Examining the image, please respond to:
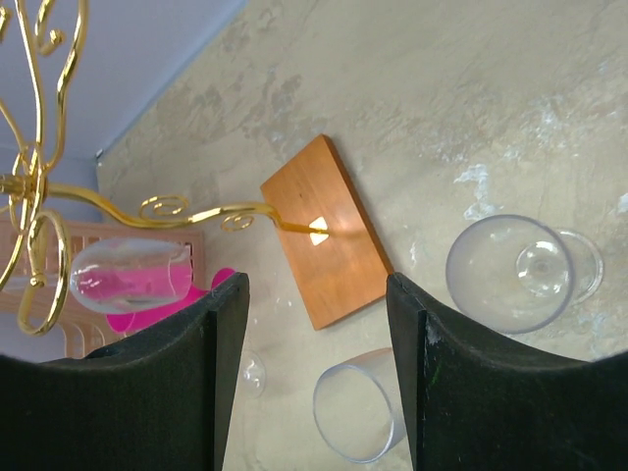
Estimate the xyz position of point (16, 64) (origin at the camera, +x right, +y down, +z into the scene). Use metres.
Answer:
(-0.508, -0.294, 0.636)

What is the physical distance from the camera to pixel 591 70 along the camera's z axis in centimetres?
32.9

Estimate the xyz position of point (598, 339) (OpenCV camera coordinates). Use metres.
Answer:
(0.231, 0.082, 0.317)

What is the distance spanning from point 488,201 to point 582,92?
0.393 ft

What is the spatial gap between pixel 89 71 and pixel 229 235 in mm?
415

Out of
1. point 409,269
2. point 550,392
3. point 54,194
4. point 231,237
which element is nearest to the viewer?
point 550,392

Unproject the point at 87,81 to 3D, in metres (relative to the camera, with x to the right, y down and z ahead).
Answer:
(-0.434, -0.296, 0.709)

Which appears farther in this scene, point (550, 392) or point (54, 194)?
point (54, 194)

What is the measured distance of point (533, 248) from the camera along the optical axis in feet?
1.135

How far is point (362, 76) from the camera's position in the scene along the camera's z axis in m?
0.468

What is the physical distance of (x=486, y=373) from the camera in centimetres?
6.0

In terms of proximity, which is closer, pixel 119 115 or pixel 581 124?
pixel 581 124

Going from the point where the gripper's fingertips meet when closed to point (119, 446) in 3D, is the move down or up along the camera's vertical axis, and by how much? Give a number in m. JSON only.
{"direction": "down", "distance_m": 0.017}

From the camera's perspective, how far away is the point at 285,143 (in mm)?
539

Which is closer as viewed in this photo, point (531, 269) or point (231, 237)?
point (531, 269)

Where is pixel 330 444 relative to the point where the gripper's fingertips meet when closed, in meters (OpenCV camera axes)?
(0.007, 0.102, 0.072)

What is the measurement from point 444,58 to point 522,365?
418 mm

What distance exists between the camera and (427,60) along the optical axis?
42.0 cm

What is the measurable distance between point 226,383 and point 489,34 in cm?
41.4

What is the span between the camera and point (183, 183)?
2.231 feet

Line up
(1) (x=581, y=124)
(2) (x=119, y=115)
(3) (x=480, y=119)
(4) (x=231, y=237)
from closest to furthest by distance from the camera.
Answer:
(1) (x=581, y=124) → (3) (x=480, y=119) → (4) (x=231, y=237) → (2) (x=119, y=115)

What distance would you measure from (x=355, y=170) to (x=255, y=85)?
0.235m

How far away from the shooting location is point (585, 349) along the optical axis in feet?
1.057

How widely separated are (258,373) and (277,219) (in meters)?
0.266

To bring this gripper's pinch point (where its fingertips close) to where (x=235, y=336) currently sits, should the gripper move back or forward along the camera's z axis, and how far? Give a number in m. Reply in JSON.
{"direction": "back", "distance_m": 0.024}

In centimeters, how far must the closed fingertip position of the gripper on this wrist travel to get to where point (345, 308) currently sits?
30.2

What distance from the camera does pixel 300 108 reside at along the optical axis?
526 millimetres
